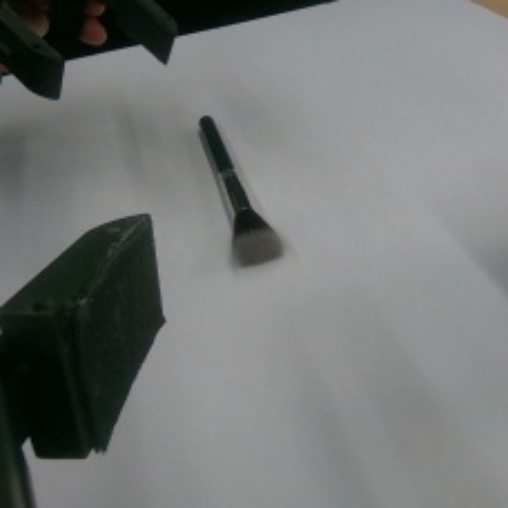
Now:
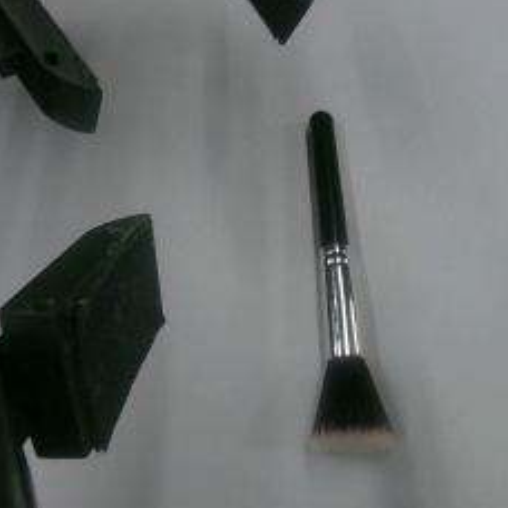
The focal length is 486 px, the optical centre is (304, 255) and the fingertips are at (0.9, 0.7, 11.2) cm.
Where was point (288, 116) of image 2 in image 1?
[182, 130]
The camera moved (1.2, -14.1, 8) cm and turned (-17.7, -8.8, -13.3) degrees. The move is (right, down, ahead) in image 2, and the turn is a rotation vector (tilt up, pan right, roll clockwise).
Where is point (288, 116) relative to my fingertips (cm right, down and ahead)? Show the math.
Match in image 1: (182, 130)
Lens distortion: small
Without the rotation = (182, 130) rotated by (17.7, 8.8, 13.3) degrees = (301, -64)
Parallax in y = -64 - 116 = -180 px
Pixels from centre = -64 - 255 = -319 px
Depth = (focal length * move down - pixels from centre * move ahead) / parallax = (486 * (-14.1) - (-319) * 8) / (-180) = (-6852.6 - (-2552)) / (-180) = -4300.6 / (-180) = 23.9 cm
Right of the camera = (x - centre x) * depth / focal length = (288 - 304) * 23.9 / 486 = -0.8 cm
Down from the camera = (y - centre y) * depth / focal length = (116 - 255) * 23.9 / 486 = -6.8 cm
From the fingertips = (right, down, depth) - fingertips = (-0.8, -6.8, 23.9) - (0.9, 0.7, 11.2) = (-1.7, -7.5, 12.7) cm
Would the fingertips close on that exact spot? no
